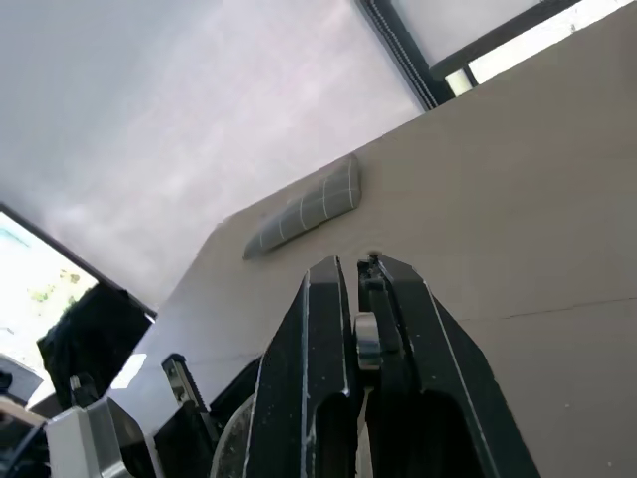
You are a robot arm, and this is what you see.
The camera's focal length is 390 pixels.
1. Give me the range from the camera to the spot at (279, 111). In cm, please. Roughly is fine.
85 cm
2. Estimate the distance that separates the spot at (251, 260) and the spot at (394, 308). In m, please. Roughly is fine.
0.58 m
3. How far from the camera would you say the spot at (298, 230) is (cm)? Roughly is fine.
58 cm
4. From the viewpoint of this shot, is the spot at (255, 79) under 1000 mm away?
yes
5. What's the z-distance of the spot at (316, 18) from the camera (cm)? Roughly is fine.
70 cm
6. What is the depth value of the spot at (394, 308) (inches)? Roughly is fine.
3 in
